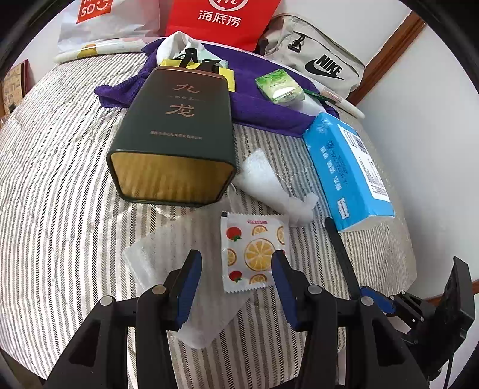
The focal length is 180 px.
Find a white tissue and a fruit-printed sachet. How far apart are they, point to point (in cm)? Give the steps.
White tissue: at (257, 180), depth ≈ 17.2 cm
Fruit-printed sachet: at (250, 238), depth ≈ 14.4 cm
Offset in the image plane ≈ 5.1 cm
Depth offset = 17.2 - 14.4 = 2.8 cm
Total distance = sqrt(offset in the image plane^2 + depth offset^2) = sqrt(5.1^2 + 2.8^2) = 5.8 cm
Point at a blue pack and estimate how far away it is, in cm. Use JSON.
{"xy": [353, 187], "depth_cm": 17.1}
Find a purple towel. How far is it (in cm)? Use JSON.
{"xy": [251, 109], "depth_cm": 19.6}
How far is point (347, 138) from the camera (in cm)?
19.6
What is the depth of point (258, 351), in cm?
11.6
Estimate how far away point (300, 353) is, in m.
0.124
